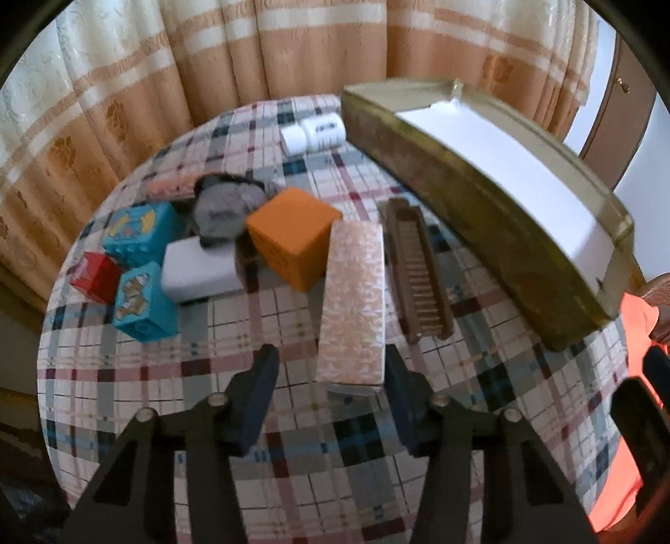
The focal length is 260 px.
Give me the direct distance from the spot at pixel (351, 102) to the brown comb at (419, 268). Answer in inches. 6
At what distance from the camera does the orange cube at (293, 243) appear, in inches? 5
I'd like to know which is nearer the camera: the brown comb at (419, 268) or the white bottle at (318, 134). brown comb
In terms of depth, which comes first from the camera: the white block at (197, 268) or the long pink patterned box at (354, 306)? long pink patterned box
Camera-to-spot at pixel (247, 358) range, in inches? 5
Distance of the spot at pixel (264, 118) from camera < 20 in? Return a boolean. True
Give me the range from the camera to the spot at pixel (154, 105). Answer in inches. 11
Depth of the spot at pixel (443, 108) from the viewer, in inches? 9
